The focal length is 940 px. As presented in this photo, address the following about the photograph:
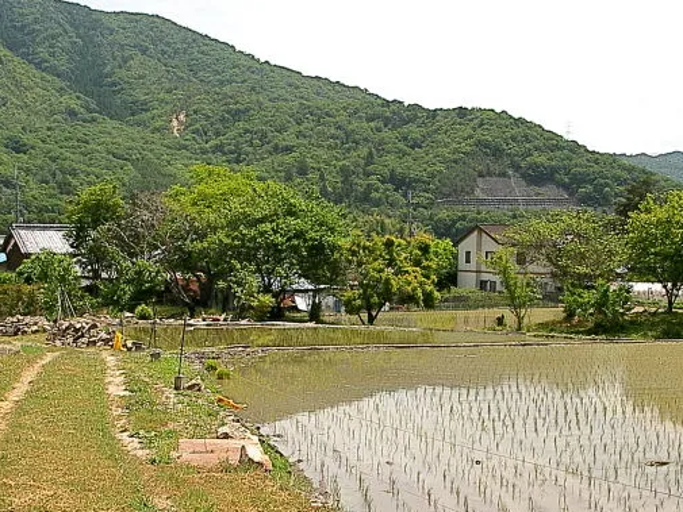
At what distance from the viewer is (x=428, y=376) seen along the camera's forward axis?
23216mm

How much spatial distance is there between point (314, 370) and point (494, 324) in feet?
62.3

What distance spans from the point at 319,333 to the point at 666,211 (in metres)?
20.8

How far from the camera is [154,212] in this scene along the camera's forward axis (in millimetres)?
45688

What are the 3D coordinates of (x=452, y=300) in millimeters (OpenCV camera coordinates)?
(6075, 2503, 51784)

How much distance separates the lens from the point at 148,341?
31.5 metres

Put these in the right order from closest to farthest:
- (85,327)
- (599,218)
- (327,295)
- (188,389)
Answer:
(188,389), (85,327), (327,295), (599,218)

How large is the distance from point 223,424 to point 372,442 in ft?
8.00

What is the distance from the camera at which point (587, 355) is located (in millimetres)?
28513

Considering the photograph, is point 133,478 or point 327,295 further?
point 327,295

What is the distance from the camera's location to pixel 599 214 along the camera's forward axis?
219 feet

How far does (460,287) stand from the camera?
2578 inches

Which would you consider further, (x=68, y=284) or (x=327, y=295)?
(x=327, y=295)

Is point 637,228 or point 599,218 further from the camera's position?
point 599,218

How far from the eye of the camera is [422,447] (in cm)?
1453

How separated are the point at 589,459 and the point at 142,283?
31.0 meters

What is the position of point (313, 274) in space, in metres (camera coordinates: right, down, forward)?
(-1.31, 0.90, 42.72)

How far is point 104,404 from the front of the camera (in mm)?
16346

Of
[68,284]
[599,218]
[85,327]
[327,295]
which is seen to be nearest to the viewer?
[85,327]

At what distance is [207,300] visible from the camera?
44.3m

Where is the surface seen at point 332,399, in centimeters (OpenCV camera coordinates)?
(-21, 305, 1973)

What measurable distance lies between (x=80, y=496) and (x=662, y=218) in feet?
132

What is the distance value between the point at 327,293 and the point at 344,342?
12554mm
